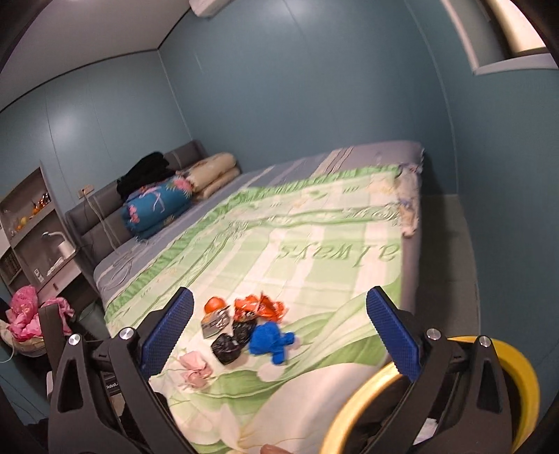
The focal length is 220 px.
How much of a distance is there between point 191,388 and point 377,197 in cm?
74.6

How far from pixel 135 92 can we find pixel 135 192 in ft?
4.828

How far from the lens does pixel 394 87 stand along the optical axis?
42.95 inches

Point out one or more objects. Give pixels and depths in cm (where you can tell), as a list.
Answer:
- blue wad [269,337]: 34.4 cm
- narrow floor strip [444,251]: 89.7 cm
- yellow-rimmed black bin [521,377]

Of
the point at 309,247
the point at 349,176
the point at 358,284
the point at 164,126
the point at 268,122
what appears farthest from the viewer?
the point at 164,126

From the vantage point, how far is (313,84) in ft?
4.566

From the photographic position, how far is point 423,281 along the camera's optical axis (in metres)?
0.826

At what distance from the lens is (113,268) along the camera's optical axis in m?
1.209

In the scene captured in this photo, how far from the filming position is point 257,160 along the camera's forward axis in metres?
2.126

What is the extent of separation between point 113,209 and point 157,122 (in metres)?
1.182

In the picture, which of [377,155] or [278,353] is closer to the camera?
[278,353]

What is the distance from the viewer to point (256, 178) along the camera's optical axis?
178.6 cm

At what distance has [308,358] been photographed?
0.311 meters

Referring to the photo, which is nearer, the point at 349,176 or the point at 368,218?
the point at 368,218

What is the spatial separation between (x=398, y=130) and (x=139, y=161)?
210.4 cm

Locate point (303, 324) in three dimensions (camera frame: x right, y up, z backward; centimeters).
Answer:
(4.4, -18.8, -38.2)

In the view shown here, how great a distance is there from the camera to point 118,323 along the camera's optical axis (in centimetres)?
58.4

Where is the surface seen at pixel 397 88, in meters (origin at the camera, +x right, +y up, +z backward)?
(0.799, 0.945, -1.086)
